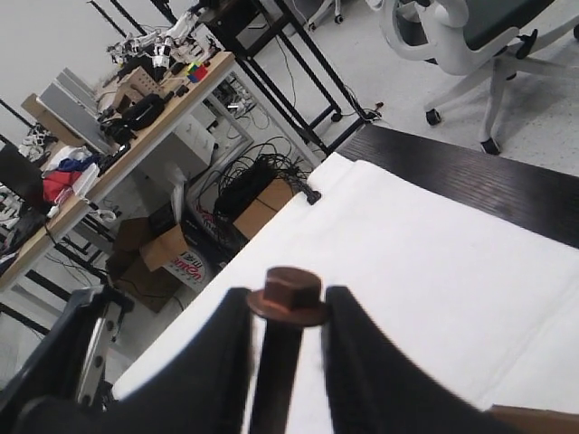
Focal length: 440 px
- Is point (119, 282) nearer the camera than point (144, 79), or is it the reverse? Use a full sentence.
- Depth-wise, of point (119, 282) and point (144, 79), the nearer is point (144, 79).
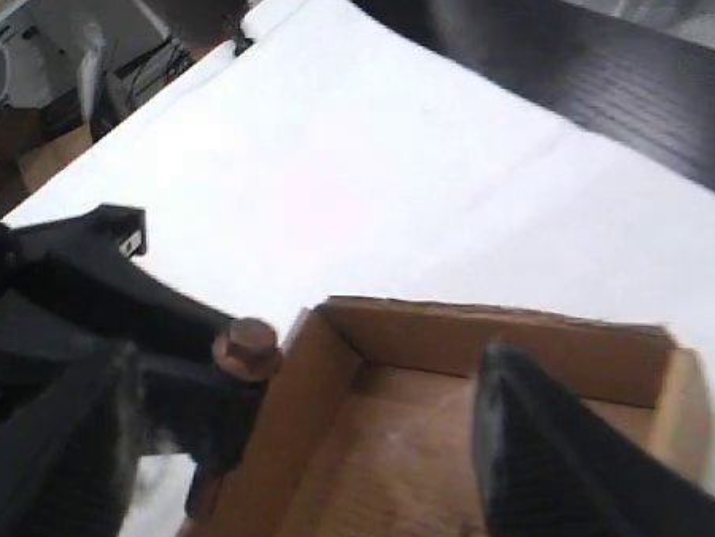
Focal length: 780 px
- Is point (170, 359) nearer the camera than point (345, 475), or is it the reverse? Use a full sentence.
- Depth-wise, of point (170, 359) and point (345, 475), the nearer is point (170, 359).
